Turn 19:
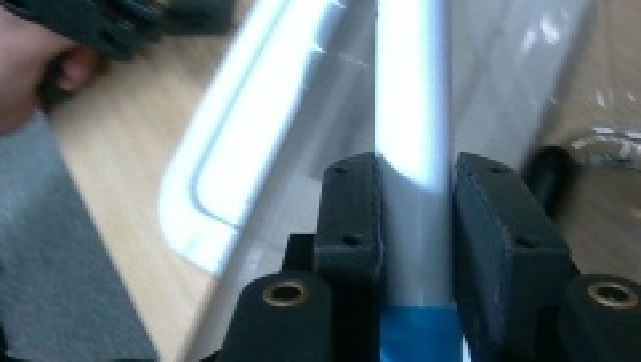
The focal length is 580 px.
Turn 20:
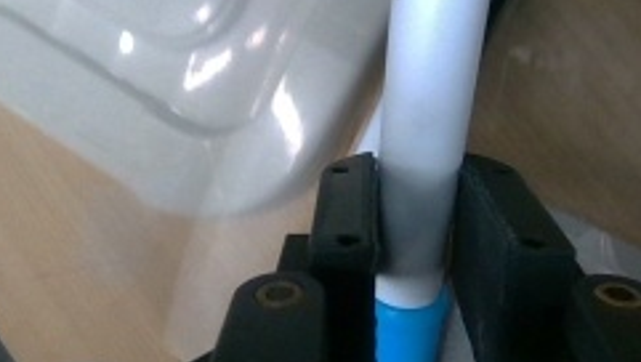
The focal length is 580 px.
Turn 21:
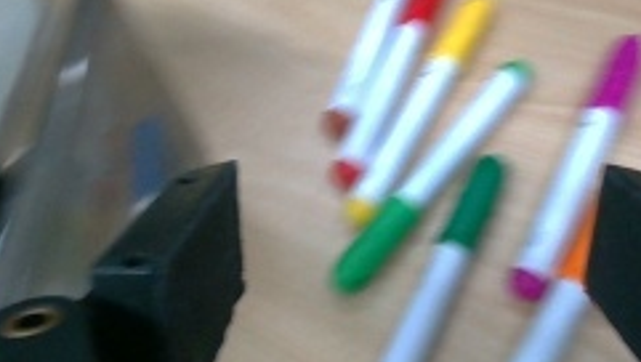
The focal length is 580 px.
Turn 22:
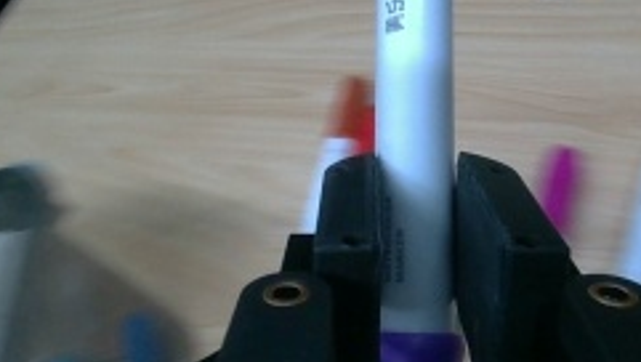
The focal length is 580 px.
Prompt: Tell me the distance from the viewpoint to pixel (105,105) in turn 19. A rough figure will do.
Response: Approximately 37 cm.

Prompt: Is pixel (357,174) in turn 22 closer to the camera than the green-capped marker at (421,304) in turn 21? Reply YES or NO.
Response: YES.

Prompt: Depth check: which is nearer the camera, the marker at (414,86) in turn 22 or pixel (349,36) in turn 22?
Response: The marker at (414,86) in turn 22.

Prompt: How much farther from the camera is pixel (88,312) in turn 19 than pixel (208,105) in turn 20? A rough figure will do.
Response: 111 cm.

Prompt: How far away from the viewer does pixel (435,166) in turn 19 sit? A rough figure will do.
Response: Approximately 11 cm.

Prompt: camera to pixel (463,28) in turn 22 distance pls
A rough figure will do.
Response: Approximately 35 cm.

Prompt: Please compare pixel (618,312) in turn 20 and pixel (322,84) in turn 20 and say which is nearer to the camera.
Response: Pixel (618,312) in turn 20.

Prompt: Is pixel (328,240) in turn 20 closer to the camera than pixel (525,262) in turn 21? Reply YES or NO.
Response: YES.

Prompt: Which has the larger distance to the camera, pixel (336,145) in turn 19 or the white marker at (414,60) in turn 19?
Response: Pixel (336,145) in turn 19.

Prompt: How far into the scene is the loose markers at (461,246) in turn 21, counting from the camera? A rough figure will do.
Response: Approximately 23 cm.

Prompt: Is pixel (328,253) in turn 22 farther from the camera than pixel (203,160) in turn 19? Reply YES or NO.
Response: NO.

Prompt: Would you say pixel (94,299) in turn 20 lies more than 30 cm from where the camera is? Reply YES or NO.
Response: NO.

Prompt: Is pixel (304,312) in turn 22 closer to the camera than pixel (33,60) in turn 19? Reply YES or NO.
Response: YES.

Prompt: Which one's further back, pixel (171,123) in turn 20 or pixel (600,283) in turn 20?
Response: Pixel (171,123) in turn 20.

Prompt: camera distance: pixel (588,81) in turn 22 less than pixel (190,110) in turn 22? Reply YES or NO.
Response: YES.

